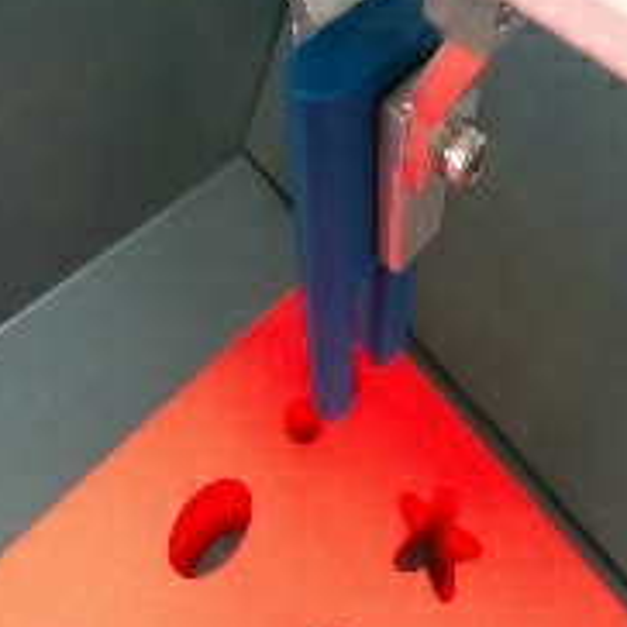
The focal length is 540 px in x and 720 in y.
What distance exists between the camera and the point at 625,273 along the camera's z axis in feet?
0.853

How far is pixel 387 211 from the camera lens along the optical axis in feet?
0.439

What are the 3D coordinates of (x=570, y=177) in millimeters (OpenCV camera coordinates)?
(135, -54, 273)

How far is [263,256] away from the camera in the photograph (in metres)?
0.356

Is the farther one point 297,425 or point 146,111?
point 146,111

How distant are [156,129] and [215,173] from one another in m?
0.053

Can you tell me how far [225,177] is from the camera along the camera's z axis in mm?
388

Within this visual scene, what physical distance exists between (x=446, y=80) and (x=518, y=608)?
17.4 centimetres

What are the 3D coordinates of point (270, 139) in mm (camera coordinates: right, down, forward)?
(-30, -93, 384)

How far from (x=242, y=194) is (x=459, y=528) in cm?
23.1

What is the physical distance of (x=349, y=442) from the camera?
0.802 ft

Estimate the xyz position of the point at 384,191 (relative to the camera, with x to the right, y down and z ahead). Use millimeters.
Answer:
(18, -23, 132)

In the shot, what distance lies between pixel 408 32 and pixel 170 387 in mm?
232

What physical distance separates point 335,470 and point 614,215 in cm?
17.1

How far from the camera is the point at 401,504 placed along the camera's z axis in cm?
23.3

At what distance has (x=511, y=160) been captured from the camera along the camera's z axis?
29.0 centimetres

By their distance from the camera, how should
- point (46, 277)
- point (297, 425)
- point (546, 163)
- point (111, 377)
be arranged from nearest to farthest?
point (297, 425) < point (546, 163) < point (111, 377) < point (46, 277)

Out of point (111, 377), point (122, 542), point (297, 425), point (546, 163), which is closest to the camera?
point (122, 542)

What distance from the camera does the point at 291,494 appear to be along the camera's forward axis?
0.764ft

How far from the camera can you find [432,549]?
0.248 m

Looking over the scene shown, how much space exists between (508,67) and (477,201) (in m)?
0.058

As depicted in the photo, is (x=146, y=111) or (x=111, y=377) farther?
(x=146, y=111)

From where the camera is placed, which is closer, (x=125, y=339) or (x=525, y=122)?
(x=525, y=122)
